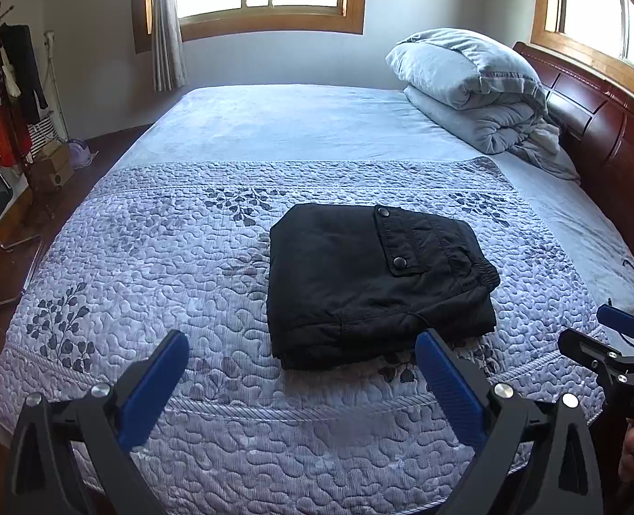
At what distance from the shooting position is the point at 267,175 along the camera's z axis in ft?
2.235

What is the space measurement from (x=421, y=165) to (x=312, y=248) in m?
0.585

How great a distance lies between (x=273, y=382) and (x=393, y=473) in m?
0.192

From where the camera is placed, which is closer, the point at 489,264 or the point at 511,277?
the point at 489,264

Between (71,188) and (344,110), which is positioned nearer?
(344,110)

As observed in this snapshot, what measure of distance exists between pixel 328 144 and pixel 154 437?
86.5 cm

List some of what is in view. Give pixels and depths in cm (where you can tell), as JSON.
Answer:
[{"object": "bed", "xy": [119, 276], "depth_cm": 40.6}, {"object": "wooden headboard", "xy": [609, 140]}, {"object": "folded grey duvet", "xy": [469, 90], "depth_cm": 81.5}]

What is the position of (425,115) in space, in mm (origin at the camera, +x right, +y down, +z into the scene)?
(521, -662, 1119)

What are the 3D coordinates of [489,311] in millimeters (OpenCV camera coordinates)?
(259, 80, 355)

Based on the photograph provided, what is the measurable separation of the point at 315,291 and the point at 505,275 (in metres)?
0.399

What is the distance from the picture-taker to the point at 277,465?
25.0 centimetres

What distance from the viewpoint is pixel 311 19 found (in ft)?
4.739

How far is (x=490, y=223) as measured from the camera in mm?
581

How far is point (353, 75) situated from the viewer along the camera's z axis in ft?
5.741

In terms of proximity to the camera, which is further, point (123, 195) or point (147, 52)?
point (147, 52)

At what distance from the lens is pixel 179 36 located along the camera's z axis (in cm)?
130.3

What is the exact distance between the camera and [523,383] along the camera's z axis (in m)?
0.318

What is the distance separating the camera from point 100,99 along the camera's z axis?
153.2 centimetres
